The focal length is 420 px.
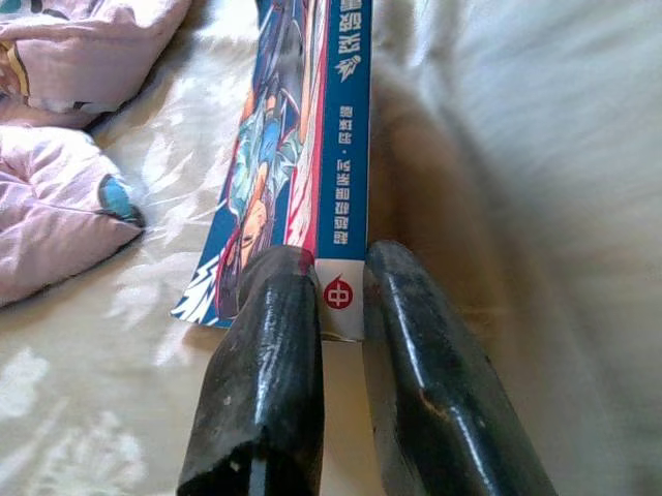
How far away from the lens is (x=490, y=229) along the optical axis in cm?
14.7

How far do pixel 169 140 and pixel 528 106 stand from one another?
0.744 ft

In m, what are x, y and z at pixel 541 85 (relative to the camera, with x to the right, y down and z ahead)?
(0.091, -0.067, 0.173)

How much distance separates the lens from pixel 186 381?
0.175 meters

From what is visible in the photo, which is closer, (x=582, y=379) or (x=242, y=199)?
(x=582, y=379)

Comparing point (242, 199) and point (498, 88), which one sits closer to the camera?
point (498, 88)

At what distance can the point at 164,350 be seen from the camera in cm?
19.0

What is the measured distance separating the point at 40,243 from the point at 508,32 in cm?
27.2

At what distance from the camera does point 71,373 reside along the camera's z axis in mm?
207

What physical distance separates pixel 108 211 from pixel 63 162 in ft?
0.193

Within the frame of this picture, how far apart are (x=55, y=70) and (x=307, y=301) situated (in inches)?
13.46

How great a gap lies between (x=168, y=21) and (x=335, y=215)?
1.022 feet

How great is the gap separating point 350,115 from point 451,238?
0.235 feet

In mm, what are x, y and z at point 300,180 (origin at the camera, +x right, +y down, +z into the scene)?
(-7, -18, 116)

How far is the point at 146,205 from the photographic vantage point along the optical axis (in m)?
0.256

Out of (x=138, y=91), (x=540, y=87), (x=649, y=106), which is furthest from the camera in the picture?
(x=138, y=91)

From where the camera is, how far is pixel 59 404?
19.9 cm

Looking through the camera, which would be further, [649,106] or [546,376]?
[649,106]

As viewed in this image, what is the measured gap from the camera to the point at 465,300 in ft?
0.450

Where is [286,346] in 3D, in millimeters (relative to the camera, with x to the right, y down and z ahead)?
(-6, 15, 61)

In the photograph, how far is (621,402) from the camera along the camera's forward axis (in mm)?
105

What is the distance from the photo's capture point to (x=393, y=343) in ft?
0.208

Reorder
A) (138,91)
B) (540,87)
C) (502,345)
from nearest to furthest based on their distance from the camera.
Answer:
1. (502,345)
2. (540,87)
3. (138,91)
